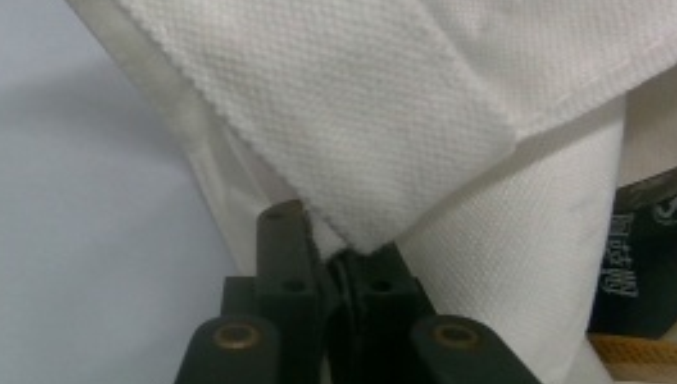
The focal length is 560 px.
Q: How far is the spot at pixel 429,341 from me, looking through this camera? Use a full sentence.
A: Seen from the camera, the spot at pixel 429,341 lies at a depth of 7.5 cm.
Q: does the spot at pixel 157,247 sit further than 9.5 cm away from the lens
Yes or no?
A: Yes
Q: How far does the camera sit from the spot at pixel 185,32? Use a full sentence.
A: The estimated depth of the spot at pixel 185,32 from the camera is 7.5 cm.
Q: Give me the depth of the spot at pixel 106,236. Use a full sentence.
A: The z-distance from the camera to the spot at pixel 106,236 is 17.3 cm.
